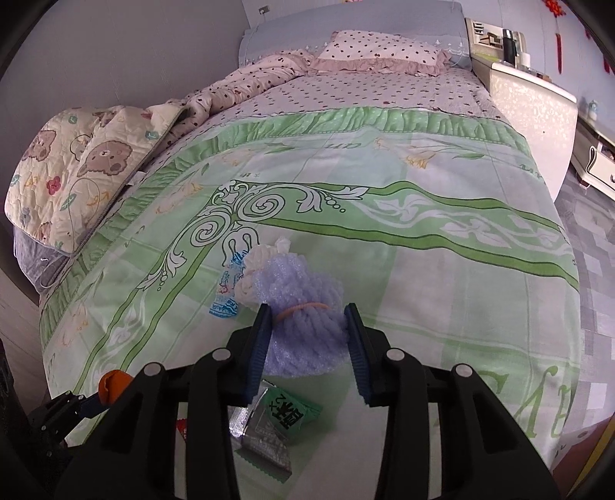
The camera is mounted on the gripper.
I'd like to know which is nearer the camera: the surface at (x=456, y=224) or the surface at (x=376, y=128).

Comparing the surface at (x=456, y=224) with the surface at (x=376, y=128), the nearer to the camera is the surface at (x=456, y=224).

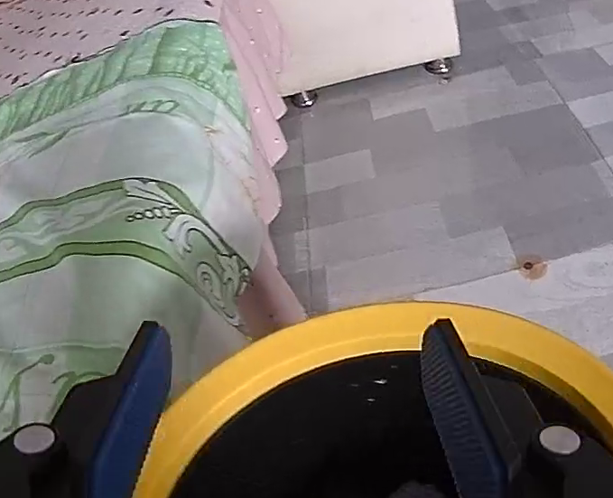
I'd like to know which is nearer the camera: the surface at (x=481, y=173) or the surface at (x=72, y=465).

Comparing the surface at (x=481, y=173) with the surface at (x=72, y=465), the nearer to the camera is the surface at (x=72, y=465).

